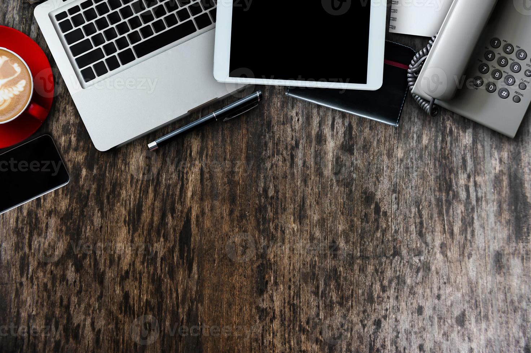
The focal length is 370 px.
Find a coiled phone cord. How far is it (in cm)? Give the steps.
Pixel: (415, 76)
Edge pixels: (424, 111), (429, 40)
Apparent size = sqrt((429 - 424)**2 + (111 - 40)**2) = 71 px
Physical size ~ 9.0 cm
Distance from the camera = focal length * physical size / apparent size = 370 * 9.0 / 71 = 46.9 cm
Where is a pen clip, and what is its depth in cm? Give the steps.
Pixel: (242, 111)
Edge pixels: (223, 120), (258, 102)
Apparent size = sqrt((258 - 223)**2 + (120 - 102)**2) = 39 px
Physical size ~ 5.3 cm
Distance from the camera = focal length * physical size / apparent size = 370 * 5.3 / 39 = 50.3 cm
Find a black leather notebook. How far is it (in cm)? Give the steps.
Pixel: (369, 100)
Edge pixels: (288, 95), (406, 79)
Apparent size = sqrt((406 - 288)**2 + (95 - 79)**2) = 119 px
Physical size ~ 15.4 cm
Distance from the camera = focal length * physical size / apparent size = 370 * 15.4 / 119 = 47.9 cm
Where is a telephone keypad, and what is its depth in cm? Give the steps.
Pixel: (498, 70)
Edge pixels: (498, 38), (504, 99)
Apparent size = sqrt((504 - 498)**2 + (99 - 38)**2) = 61 px
Physical size ~ 7.4 cm
Distance from the camera = focal length * physical size / apparent size = 370 * 7.4 / 61 = 44.9 cm
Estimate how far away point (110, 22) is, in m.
0.49
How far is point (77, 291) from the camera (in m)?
0.49
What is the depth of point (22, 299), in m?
0.49
